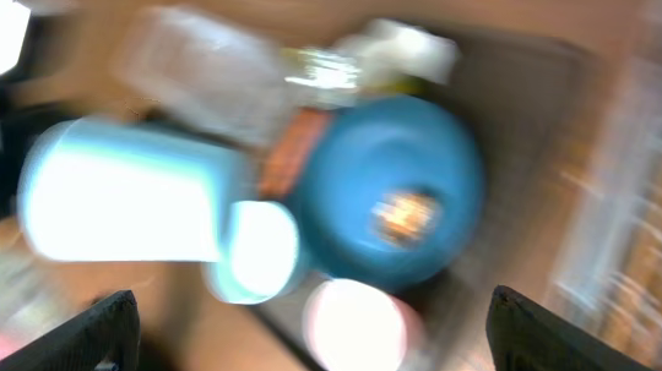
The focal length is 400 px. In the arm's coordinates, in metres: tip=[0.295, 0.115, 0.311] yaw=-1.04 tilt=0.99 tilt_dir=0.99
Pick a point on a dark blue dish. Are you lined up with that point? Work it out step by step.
Dark blue dish: pixel (397, 147)
Where the gripper would land if lowered straight down: (523, 345)
Gap right in the image ≈ -0.089 m
Gap up in the image ≈ 0.209 m
Image right, in the arm's axes = (cos(yaw), sin(yaw)) = (cos(-1.04), sin(-1.04)) = (0.506, -0.862)
Image up, in the arm's axes = (-sin(yaw), cos(yaw)) = (0.862, 0.506)
Move = gap right × image right + gap up × image up = -0.089 × (0.506, -0.862) + 0.209 × (0.862, 0.506) = (0.135, 0.182) m
Target = tip + move = (0.295, 0.115) + (0.135, 0.182) = (0.430, 0.297) m
Length of the move = √(0.135² + 0.182²) = 0.227 m
Lined up (within 0.02 m)? 0.227 ≥ 0.02, so no
